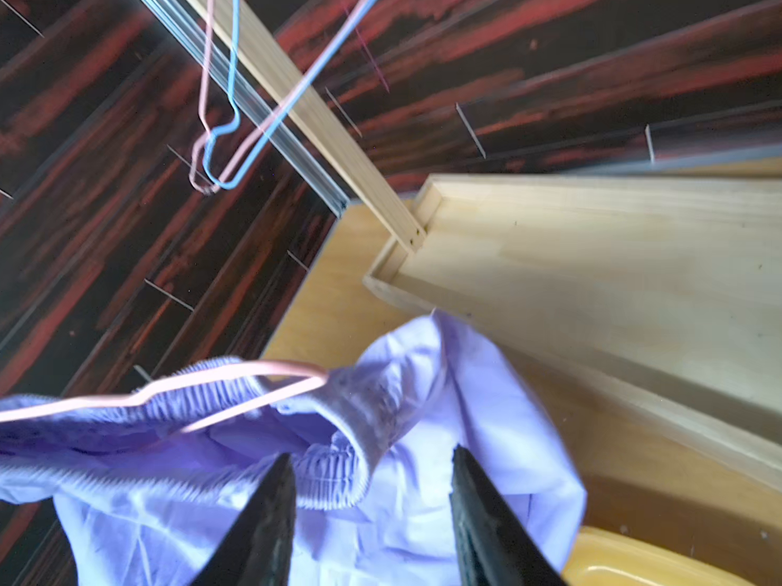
jaw alignment to the yellow tray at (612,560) = right 192mm / down 226mm
fingertip plane to the yellow tray = 90mm
